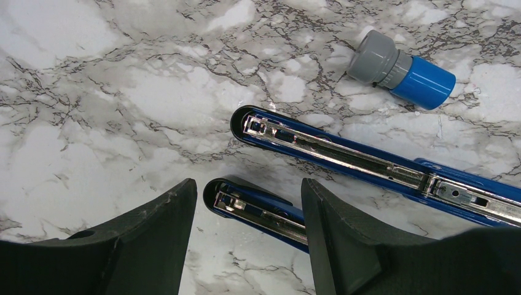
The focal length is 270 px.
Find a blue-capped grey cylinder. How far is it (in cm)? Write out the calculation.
Pixel: (382, 66)
Edge pixels: (356, 50), (449, 95)
Size in pixels = √((449 − 356)² + (95 − 50)²) = 103 px
Real size ≈ 6.6 cm
Depth = focal length × real size ÷ size in pixels = 270 × 6.6 ÷ 103 = 17.3 cm
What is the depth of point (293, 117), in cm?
20.9
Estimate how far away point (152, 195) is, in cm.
23.1
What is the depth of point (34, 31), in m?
0.23
